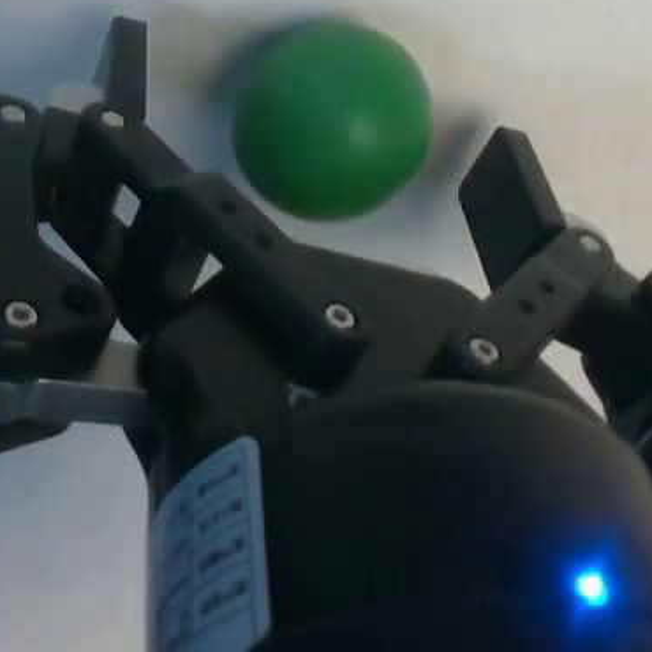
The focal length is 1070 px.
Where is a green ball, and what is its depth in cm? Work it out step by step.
Pixel: (333, 104)
Edge pixels: (235, 119), (430, 119)
Span in the image = 430 - 235 = 195 px
Physical span ~ 4.1 cm
Distance from the camera = focal length * physical span / span in the image = 1070 * 4.1 / 195 = 22.5 cm
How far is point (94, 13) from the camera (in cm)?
24.6
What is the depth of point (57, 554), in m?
0.37
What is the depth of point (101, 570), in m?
0.38
